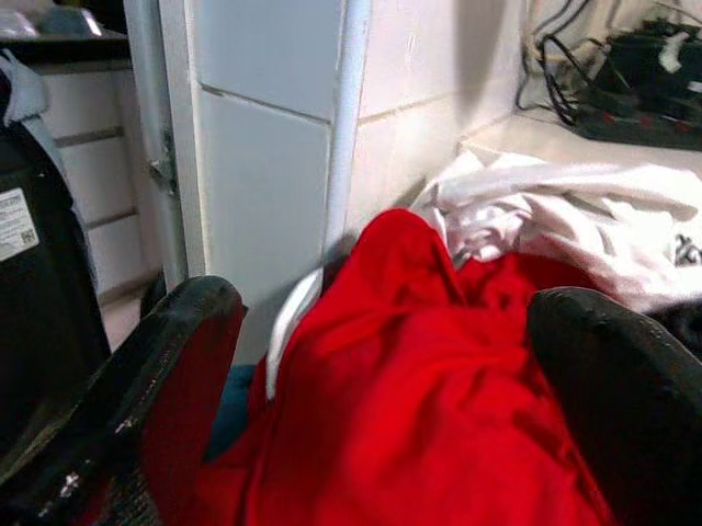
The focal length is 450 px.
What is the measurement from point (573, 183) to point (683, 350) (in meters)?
0.238

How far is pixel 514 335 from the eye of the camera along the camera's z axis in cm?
25.9

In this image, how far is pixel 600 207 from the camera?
0.277m

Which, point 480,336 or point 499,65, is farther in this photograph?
point 499,65

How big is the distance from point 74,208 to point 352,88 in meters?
0.264

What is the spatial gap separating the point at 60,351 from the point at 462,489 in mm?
398

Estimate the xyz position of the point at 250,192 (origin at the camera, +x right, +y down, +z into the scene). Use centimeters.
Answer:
(-8.2, -5.5, 36.4)

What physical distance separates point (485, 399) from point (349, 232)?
17.8cm

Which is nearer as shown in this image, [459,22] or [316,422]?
[316,422]

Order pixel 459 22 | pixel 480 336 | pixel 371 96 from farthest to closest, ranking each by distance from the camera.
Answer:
pixel 459 22 → pixel 371 96 → pixel 480 336

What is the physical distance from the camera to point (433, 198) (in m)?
0.312

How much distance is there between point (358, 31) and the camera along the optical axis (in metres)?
0.274

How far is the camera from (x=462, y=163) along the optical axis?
341mm

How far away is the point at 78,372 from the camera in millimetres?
442

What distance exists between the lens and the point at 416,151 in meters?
0.415

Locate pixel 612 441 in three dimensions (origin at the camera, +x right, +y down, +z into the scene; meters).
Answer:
(0.043, 0.030, 0.072)

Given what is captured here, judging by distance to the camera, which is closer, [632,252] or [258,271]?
[632,252]

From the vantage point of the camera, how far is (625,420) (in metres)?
0.069

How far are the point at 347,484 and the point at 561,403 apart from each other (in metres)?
0.121

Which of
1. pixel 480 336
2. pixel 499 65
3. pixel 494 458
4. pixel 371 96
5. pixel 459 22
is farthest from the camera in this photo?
pixel 499 65

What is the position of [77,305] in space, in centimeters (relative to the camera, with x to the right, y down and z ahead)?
(-25.7, 4.3, 41.3)

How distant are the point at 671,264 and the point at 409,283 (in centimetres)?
15.1

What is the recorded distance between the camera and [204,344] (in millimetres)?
78
